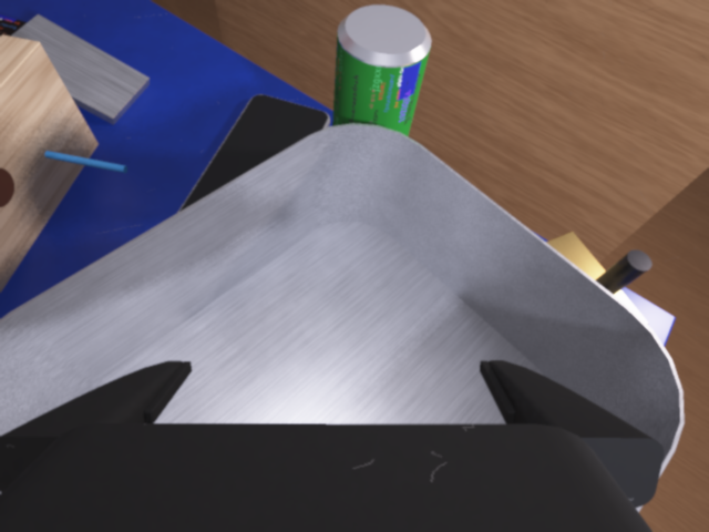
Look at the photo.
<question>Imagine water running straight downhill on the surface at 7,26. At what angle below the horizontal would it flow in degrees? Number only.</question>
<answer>0</answer>
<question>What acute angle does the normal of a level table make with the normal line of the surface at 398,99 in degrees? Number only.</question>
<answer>90</answer>
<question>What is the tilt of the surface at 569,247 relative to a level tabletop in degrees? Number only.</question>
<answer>0</answer>
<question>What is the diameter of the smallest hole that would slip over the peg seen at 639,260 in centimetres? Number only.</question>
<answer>1.4</answer>
